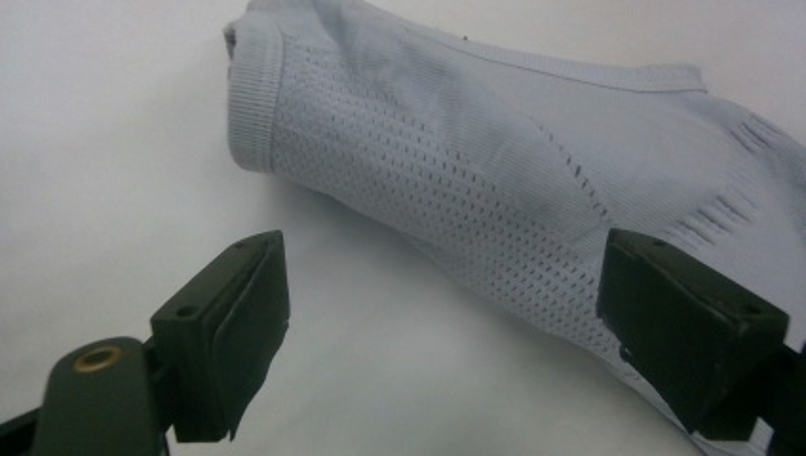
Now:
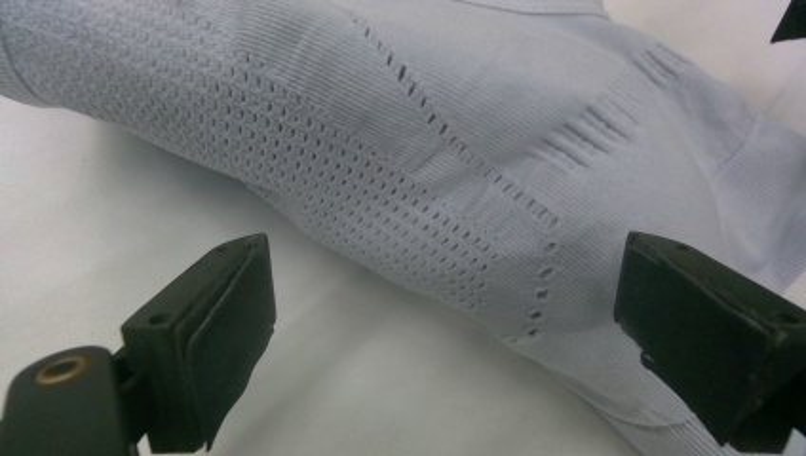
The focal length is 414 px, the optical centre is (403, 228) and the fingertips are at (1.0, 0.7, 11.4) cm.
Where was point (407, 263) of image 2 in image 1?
[554, 312]
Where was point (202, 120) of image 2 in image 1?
[411, 198]
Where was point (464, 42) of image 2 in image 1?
[619, 145]
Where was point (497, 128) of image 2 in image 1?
[645, 213]
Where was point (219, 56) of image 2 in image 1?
[434, 152]
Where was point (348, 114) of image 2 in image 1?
[531, 201]
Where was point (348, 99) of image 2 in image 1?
[533, 190]
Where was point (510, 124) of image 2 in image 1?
[656, 210]
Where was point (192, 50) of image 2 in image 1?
[413, 147]
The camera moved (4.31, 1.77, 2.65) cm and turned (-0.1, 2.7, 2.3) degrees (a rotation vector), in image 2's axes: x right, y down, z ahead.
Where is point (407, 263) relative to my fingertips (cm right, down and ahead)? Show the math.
Match in image 1: (554, 312)
Lens distortion: small
With the camera's turn undone = (554, 312) rotated by (0.1, -2.7, -2.3) degrees = (535, 304)
Parallax in x = 535 − 407 = 128 px
Pixels from centre = 535 − 403 = 132 px
Depth = (focal length × move right − pixels from centre × move ahead) / parallax = (414 × 4.31 − 132 × 2.65) / 128 = (1784.34 − 349.8) / 128 = 1434.54 / 128 = 11.2 cm
Right of the camera = (x − centre x) × depth / focal length = (407 − 403) × 11.2 / 414 = 0.1 cm
Down from the camera = (y − centre y) × depth / focal length = (263 − 228) × 11.2 / 414 = 0.9 cm
Offset = (right, down, depth) − fingertips = (0.1, 0.9, 11.2) − (1.0, 0.7, 11.4) = (-0.9, 0.2, -0.2) cm
Is that point where the fingertips would close? yes
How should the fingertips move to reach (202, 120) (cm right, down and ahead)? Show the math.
Match in image 1: (411, 198)
Lens distortion: small
With the camera's turn undone = (411, 198) rotated by (0.1, -2.7, -2.3) degrees = (390, 197)
Parallax in x = 390 − 202 = 188 px
Pixels from centre = 390 − 403 = -13 px
Depth = (focal length × move right − pixels from centre × move ahead) / parallax = (414 × 4.31 − (-13) × 2.65) / 188 = (1784.34 − (-34.45)) / 188 = 1818.79 / 188 = 9.7 cm
Right of the camera = (x − centre x) × depth / focal length = (202 − 403) × 9.7 / 414 = -4.7 cm
Down from the camera = (y − centre y) × depth / focal length = (120 − 228) × 9.7 / 414 = -2.5 cm
Offset = (right, down, depth) − fingertips = (-4.7, -2.5, 9.7) − (1.0, 0.7, 11.4) = (-5.7, -3.2, -1.7) cm
Is that point where the fingertips would close? no
